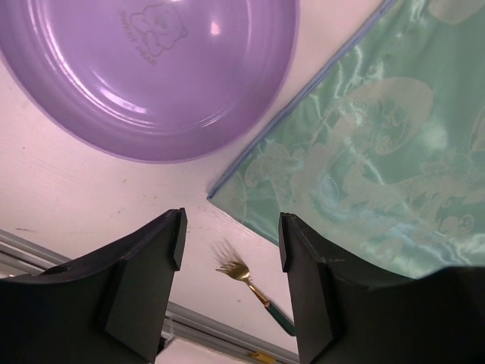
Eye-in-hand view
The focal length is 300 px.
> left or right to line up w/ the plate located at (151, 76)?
left
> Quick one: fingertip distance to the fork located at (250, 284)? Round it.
24 centimeters
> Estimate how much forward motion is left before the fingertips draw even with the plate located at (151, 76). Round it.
13 centimeters
